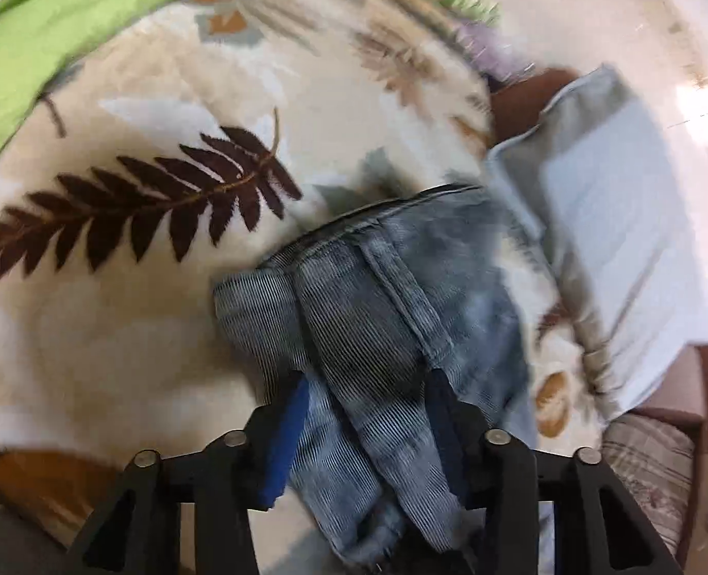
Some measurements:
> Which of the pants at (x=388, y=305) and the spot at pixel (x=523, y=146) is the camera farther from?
The spot at pixel (x=523, y=146).
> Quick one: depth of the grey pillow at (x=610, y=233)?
26.5 cm.
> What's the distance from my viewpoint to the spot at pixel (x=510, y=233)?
25.8 cm.
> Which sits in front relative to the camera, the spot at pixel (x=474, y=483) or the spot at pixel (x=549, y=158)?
The spot at pixel (x=474, y=483).
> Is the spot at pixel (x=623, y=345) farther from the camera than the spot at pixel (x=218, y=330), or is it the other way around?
The spot at pixel (x=623, y=345).
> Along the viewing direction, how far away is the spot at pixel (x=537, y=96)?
33.1 cm.
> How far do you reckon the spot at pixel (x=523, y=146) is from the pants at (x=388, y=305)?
29.1 cm.
